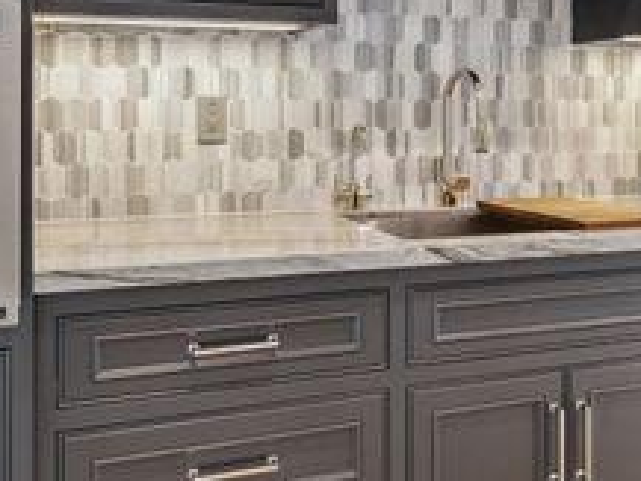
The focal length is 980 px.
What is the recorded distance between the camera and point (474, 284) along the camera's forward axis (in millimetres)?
2138

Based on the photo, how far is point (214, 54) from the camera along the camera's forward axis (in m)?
2.49

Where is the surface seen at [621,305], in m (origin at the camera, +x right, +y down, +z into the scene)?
(0.70, 0.14, 2.31)

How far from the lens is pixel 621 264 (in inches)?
90.2

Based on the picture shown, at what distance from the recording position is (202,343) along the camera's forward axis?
6.27 feet

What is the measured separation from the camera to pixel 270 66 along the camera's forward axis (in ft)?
8.39

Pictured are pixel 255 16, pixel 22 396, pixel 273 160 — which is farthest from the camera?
pixel 273 160

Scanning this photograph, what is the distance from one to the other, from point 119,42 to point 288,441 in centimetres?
106

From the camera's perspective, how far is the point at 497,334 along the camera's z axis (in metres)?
2.18

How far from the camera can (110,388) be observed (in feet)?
6.09

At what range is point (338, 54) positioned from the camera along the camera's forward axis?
263cm

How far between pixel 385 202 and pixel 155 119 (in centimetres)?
69

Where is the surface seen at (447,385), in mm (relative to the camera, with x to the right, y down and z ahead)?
(269, 299, 2142)

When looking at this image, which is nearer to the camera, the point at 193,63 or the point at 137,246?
the point at 137,246

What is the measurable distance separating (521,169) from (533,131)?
122mm

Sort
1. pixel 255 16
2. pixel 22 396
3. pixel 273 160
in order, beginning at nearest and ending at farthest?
pixel 22 396 → pixel 255 16 → pixel 273 160

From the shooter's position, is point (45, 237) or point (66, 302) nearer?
point (66, 302)

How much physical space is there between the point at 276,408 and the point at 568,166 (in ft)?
4.60

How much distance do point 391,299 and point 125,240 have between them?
0.58 m

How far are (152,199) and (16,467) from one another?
87 centimetres

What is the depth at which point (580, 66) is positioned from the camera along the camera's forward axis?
2.95m

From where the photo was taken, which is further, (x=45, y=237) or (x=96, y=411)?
(x=45, y=237)

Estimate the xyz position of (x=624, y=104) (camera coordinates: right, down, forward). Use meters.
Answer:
(0.95, -0.43, 3.03)
